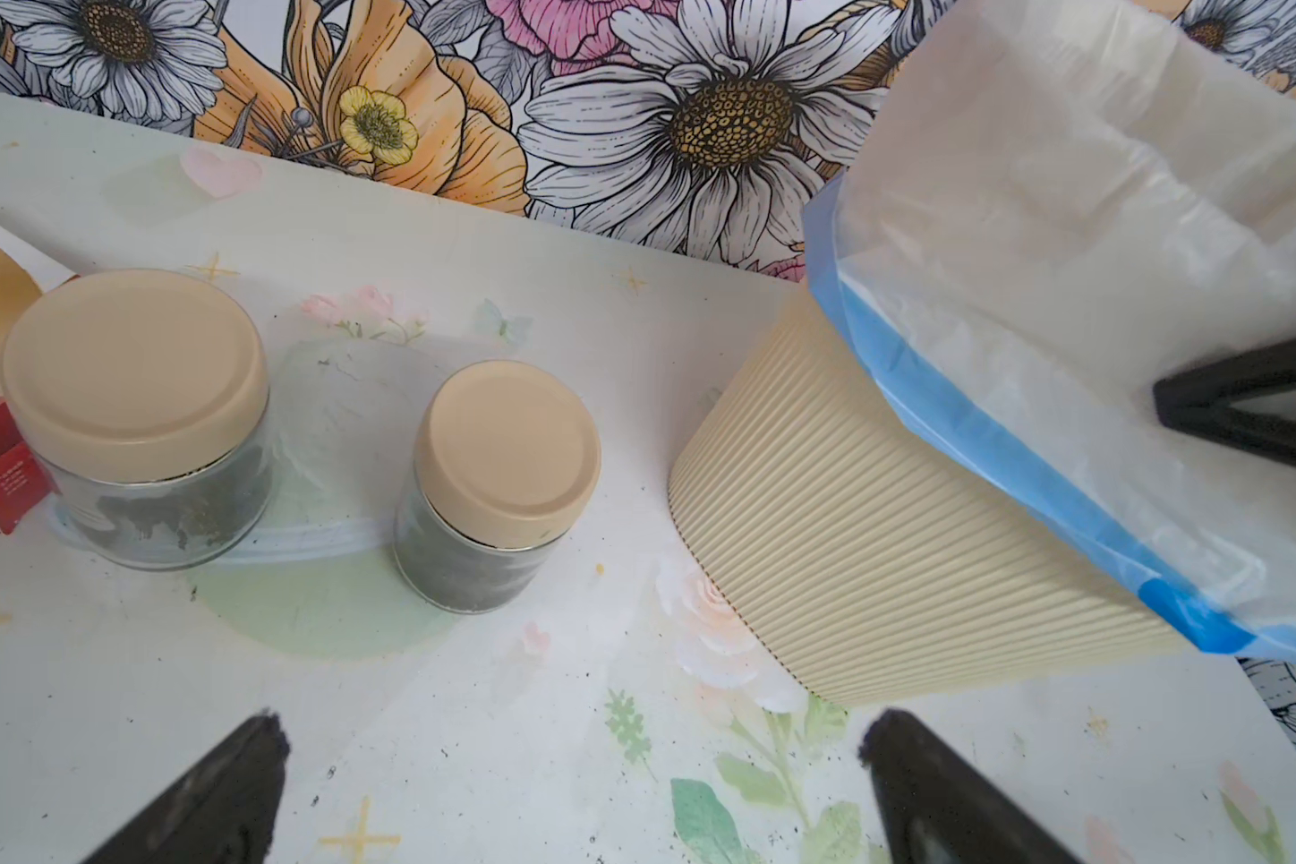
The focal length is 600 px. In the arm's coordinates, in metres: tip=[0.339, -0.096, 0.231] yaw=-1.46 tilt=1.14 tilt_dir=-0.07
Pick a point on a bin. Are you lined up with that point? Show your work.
Bin: at (861, 524)
Where the gripper would land if it went straight down: (404, 838)
Error right in the picture ~ 0.178 m
Error up in the picture ~ 0.114 m
Picture right, in the arm's axes = (cos(yaw), sin(yaw)) = (cos(-1.46), sin(-1.46)) = (0.111, -0.994)
Picture up, in the arm's axes = (-sin(yaw), cos(yaw)) = (0.994, 0.111)
Move = error right * picture right + error up * picture up = 0.178 * (0.111, -0.994) + 0.114 * (0.994, 0.111) = (0.133, -0.164) m
Target = tip + move = (0.339, -0.096) + (0.133, -0.164) = (0.472, -0.260) m
Distance to move = sqrt(0.133**2 + (-0.164)**2) = 0.211 m
Lined up (within 0.02 m)? 0.211 >= 0.02, so no
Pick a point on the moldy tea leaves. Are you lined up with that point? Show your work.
Moldy tea leaves: at (163, 524)
Where the gripper would land if it went straight down: (404, 838)
Error right in the picture ~ -0.120 m
Error up in the picture ~ 0.097 m
Picture right, in the arm's axes = (cos(yaw), sin(yaw)) = (cos(-1.46), sin(-1.46)) = (0.111, -0.994)
Picture up, in the arm's axes = (-sin(yaw), cos(yaw)) = (0.994, 0.111)
Move = error right * picture right + error up * picture up = -0.120 * (0.111, -0.994) + 0.097 * (0.994, 0.111) = (0.083, 0.130) m
Target = tip + move = (0.339, -0.096) + (0.083, 0.130) = (0.422, 0.034) m
Distance to move = sqrt(0.083**2 + 0.130**2) = 0.154 m
Lined up (within 0.02 m)? 0.154 >= 0.02, so no
